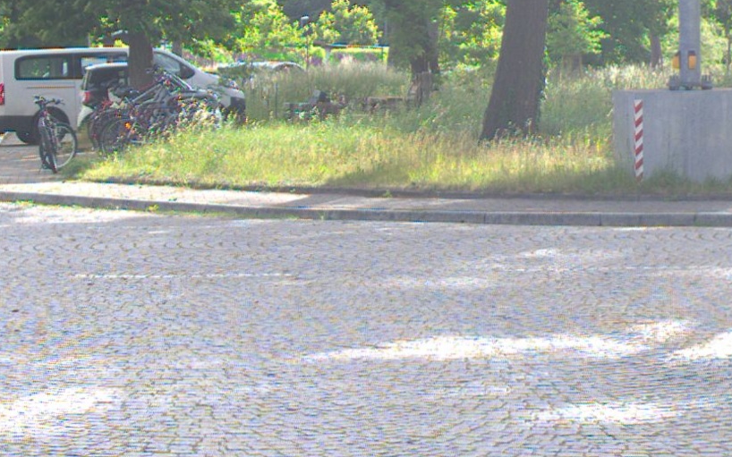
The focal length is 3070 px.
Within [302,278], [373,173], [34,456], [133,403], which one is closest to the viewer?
[34,456]

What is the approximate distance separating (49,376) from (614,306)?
5.13 meters

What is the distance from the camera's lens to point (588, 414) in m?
13.0

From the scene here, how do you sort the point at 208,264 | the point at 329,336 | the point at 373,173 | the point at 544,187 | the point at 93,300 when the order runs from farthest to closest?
the point at 373,173, the point at 544,187, the point at 208,264, the point at 93,300, the point at 329,336

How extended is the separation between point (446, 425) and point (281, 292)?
23.3 ft

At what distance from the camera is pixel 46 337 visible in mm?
16379

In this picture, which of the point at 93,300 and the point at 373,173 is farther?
the point at 373,173

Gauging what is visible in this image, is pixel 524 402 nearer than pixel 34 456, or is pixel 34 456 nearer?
pixel 34 456

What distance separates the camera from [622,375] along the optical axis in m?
14.5

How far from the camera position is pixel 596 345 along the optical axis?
1600 centimetres

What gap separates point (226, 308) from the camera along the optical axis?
60.6 ft

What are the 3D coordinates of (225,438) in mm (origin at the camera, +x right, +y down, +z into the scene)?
(-551, 819, 12076)

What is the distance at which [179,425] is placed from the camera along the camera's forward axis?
1245 centimetres

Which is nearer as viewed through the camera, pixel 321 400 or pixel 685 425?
pixel 685 425

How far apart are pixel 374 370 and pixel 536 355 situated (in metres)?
1.22

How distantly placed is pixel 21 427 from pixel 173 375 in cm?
213

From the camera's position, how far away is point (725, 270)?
21342 mm

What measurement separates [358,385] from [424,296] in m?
5.13

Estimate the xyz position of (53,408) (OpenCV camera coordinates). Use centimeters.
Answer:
(-134, 77, 1321)

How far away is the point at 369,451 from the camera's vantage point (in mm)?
11752

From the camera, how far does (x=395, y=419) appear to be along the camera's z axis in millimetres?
12690

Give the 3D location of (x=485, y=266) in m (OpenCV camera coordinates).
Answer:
(0.85, 0.27, 21.84)

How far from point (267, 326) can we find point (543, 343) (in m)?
1.77
